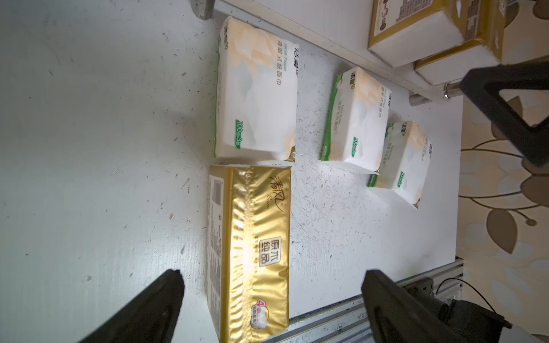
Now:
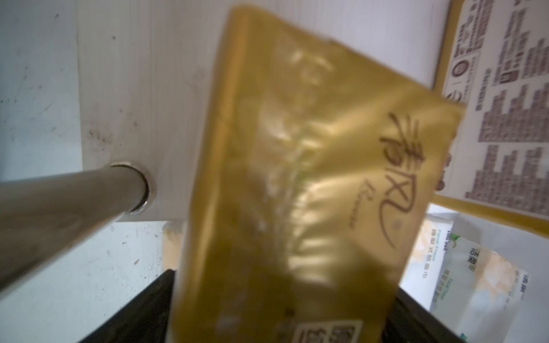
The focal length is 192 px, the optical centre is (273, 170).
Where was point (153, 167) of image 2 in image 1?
out of view
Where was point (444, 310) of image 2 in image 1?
[390, 165]
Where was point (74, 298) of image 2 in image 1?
[131, 90]
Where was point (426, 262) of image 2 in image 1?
[379, 105]
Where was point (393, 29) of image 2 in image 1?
out of view
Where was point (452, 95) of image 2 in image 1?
out of view
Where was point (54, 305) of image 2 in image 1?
[112, 91]
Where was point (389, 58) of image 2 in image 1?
out of view
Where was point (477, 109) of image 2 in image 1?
out of view
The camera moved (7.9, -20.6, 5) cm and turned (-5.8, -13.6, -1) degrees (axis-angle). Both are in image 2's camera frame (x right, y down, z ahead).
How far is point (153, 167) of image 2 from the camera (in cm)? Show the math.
Match in image 1: out of view, so can't triangulate
Estimated depth ≈ 11.4 cm
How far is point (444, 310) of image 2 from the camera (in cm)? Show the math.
Match in image 1: (390, 165)
Lens distortion: small, but non-square pixels can throw off triangulation
Estimated depth ≈ 24.5 cm
